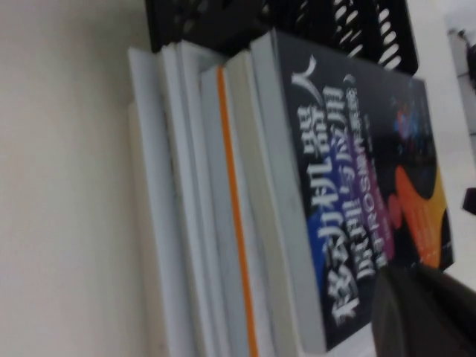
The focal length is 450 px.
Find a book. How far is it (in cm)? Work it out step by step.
Pixel: (243, 274)
Endpoints: (215, 215), (251, 210)
Span in pixels = sqrt((251 - 215)**2 + (215 - 210)**2) = 36 px
Real span ~ 2.3 cm
Depth = focal length * real span / span in pixels = 450 * 2.3 / 36 = 28.8 cm
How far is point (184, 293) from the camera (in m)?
0.270
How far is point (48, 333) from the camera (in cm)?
24.5
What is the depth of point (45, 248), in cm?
25.4
